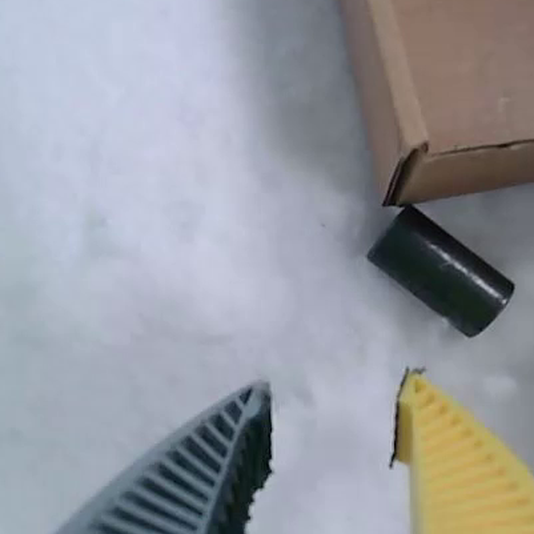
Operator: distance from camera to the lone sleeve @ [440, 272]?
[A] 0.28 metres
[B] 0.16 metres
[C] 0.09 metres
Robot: B
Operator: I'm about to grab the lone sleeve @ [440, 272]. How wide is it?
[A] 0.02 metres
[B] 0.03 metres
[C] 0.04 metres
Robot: A
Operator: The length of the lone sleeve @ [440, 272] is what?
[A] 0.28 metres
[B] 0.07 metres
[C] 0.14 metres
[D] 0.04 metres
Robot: D
